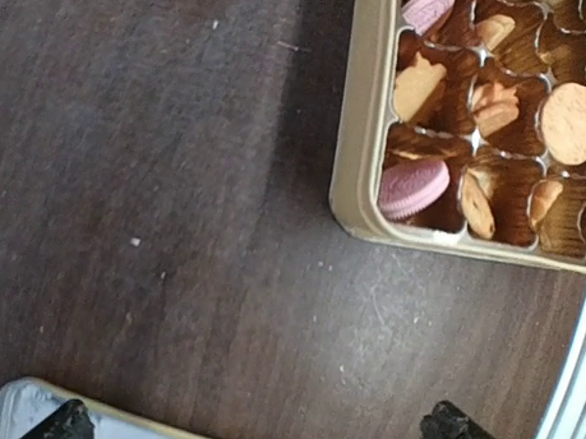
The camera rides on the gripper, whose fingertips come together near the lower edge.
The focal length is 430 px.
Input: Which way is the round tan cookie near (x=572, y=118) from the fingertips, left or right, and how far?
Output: 160 millimeters to the right
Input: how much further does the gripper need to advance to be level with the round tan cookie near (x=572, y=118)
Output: ~117 millimeters
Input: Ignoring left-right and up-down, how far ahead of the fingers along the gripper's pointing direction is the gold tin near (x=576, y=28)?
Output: ~156 millimeters
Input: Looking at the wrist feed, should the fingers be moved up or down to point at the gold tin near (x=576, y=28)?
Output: up
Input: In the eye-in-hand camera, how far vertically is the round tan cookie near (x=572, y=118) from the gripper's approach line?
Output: 57 millimeters up
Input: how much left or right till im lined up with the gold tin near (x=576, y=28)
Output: 188 millimeters to the right
